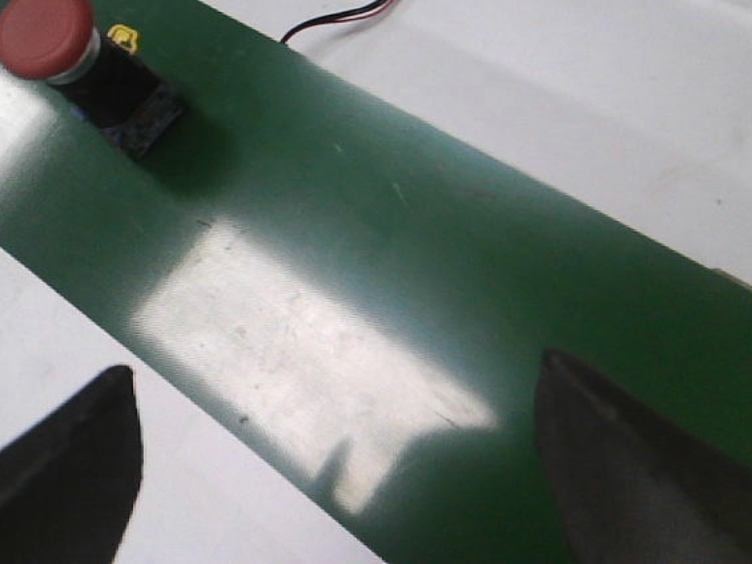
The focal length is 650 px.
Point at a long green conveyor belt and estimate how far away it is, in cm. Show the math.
Pixel: (349, 283)
Endpoints: (220, 421), (386, 105)
Span in the image = √((386 − 220)² + (421 − 105)²) = 357 px
Real span ≈ 14.4 cm
Depth = focal length × real span / span in the image = 650 × 14.4 / 357 = 26.2 cm
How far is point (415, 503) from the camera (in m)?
0.23
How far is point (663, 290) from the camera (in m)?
0.23
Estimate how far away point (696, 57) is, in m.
0.33
